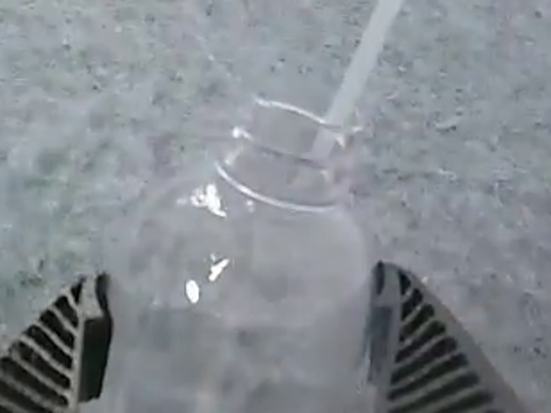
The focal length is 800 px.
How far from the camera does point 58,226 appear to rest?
0.26 m

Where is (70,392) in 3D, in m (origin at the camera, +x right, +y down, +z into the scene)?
(-0.025, 0.022, 0.101)

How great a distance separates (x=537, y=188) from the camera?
325mm

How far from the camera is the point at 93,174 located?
27.5 cm

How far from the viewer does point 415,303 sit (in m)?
0.12

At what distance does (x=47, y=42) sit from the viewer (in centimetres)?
30.0

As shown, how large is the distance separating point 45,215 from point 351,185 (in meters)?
0.11

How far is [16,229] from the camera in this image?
0.26 metres

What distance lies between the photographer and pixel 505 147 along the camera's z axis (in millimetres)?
333

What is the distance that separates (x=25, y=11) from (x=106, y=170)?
7.8cm

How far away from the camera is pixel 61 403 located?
0.321ft

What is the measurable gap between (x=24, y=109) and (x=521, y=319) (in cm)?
19.0

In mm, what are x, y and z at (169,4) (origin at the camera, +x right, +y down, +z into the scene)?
(-44, -83, 325)

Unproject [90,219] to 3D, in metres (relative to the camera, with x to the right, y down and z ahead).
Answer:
(-0.061, 0.004, 0.266)

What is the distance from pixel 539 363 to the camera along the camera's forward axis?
28.0 centimetres

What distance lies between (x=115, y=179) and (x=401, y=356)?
7.27 inches
